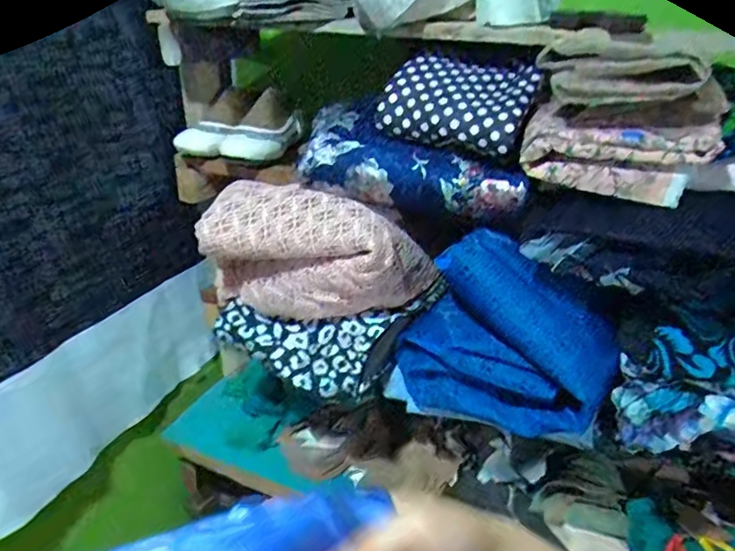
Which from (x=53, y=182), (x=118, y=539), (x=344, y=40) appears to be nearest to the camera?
(x=344, y=40)

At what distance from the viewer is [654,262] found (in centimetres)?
63.9

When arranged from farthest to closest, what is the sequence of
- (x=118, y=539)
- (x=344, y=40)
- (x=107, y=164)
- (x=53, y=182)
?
1. (x=118, y=539)
2. (x=107, y=164)
3. (x=53, y=182)
4. (x=344, y=40)

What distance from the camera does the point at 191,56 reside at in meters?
0.865

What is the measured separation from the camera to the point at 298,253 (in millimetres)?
707

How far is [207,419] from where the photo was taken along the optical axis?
1.083 m

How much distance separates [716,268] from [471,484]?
50.9 centimetres

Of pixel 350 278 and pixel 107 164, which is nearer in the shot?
pixel 350 278

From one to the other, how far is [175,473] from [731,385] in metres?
0.935

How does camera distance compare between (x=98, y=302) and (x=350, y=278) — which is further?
(x=98, y=302)

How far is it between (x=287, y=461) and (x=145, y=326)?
1.137ft

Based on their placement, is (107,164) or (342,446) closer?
(107,164)

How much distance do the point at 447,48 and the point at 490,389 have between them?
0.434m

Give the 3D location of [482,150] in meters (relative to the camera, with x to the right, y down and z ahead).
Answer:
(0.131, -0.142, 0.625)

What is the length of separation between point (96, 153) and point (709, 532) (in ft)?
3.478

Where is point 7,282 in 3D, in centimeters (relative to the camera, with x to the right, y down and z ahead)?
(-48.5, 1.0, 74.3)

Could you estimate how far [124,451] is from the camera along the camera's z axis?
3.355 feet

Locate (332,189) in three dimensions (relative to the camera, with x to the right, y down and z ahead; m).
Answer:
(-0.045, -0.112, 0.723)

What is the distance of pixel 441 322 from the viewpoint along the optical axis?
0.747 m

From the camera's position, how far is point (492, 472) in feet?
2.926

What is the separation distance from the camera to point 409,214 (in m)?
0.732

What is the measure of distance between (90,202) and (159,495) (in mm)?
565

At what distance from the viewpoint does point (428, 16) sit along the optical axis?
0.650 meters
